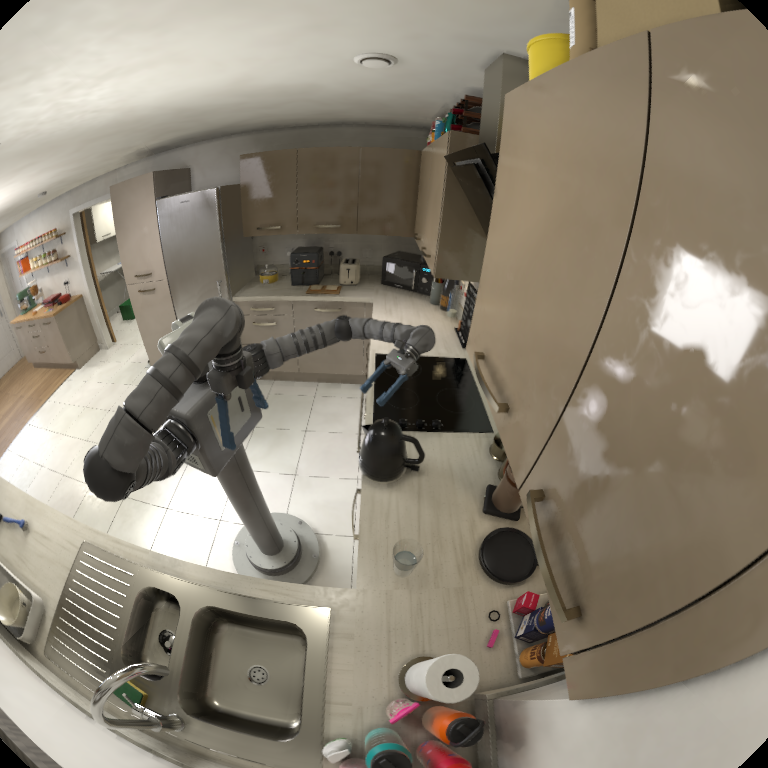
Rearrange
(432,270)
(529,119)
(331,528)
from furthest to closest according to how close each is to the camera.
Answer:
(331,528), (432,270), (529,119)

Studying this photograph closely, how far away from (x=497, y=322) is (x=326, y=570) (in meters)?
1.623

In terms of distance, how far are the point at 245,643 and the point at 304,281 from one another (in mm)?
2537

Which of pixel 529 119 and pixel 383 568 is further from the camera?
pixel 383 568

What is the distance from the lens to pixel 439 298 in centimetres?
233.2

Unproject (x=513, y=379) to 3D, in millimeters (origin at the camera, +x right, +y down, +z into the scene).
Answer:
(256, -9, 587)

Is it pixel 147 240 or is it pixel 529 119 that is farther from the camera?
pixel 147 240

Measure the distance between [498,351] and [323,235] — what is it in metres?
2.532

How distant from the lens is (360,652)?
601mm

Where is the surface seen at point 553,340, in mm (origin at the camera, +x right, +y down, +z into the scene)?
(264, -68, 439)

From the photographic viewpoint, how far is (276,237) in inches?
104.89

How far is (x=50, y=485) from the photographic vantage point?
1551mm

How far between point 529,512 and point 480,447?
824mm

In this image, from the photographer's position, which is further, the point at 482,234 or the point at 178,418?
the point at 482,234

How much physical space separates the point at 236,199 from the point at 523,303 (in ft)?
8.550

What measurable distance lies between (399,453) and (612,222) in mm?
881

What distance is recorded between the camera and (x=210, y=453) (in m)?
0.824

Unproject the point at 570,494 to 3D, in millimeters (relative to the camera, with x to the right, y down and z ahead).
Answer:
(257, 152, 363)

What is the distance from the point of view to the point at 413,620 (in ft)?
2.237

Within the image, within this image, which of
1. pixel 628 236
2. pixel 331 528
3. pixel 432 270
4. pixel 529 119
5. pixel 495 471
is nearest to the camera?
pixel 628 236

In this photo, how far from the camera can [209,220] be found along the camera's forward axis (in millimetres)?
1925

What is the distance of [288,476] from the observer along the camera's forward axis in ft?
6.890

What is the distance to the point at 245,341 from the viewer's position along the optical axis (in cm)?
265.2
